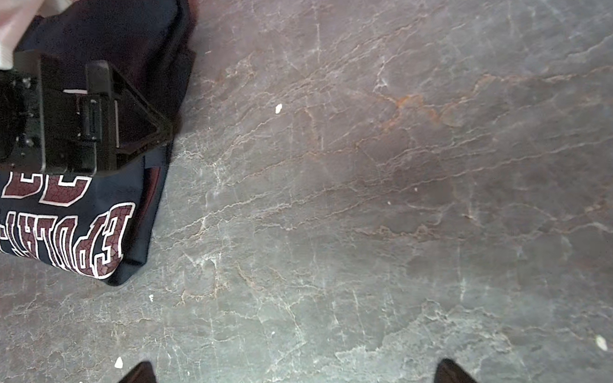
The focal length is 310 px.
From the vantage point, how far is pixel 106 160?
198mm

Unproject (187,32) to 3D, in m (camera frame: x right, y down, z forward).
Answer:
(-0.117, -0.145, 0.303)

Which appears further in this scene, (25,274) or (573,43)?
(25,274)

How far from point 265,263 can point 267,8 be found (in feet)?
0.672

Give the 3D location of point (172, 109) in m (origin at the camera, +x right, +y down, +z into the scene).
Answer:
(-0.124, -0.071, 0.283)

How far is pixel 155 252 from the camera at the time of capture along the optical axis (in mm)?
261

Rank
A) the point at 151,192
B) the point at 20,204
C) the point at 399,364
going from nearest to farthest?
1. the point at 399,364
2. the point at 151,192
3. the point at 20,204

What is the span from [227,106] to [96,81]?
0.323 ft

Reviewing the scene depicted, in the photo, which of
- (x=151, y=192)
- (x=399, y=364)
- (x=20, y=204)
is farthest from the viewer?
(x=20, y=204)

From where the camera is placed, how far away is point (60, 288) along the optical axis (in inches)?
11.44

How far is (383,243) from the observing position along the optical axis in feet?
0.663

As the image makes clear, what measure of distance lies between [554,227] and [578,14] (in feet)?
0.392

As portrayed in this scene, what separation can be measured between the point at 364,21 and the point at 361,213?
0.137m

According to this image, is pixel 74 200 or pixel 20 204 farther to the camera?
pixel 20 204

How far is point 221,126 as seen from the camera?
26.6 cm

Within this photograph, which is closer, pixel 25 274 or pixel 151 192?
pixel 151 192

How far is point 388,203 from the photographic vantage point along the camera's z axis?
8.14 inches

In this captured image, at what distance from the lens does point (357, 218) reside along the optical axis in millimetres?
211

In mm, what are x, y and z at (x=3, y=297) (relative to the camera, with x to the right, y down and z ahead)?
(-331, 109, 317)

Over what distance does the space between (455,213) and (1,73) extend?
0.929 feet

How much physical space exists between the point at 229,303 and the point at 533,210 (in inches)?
8.00

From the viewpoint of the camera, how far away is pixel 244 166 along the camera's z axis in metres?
0.249

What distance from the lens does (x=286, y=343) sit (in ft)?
0.683
